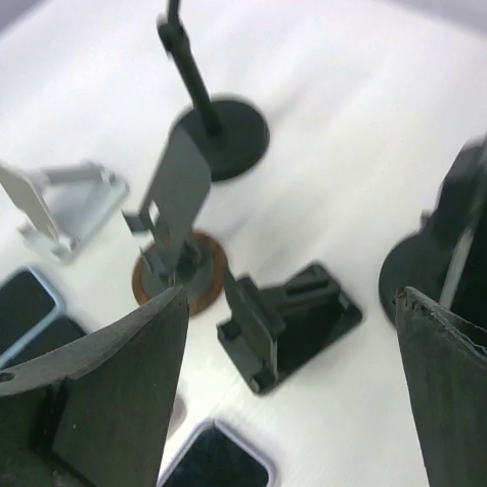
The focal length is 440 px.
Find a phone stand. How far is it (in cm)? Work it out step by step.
Pixel: (85, 188)
Endpoints: (50, 256), (56, 168)
Apparent size = √((56 - 50)² + (256 - 168)²) = 88 px
Real size ≈ 8.8 cm
Distance = focal length × real size / apparent size = 440 × 8.8 / 88 = 44.0 cm
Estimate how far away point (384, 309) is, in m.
0.382
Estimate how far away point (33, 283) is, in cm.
42.9
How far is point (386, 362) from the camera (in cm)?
36.3
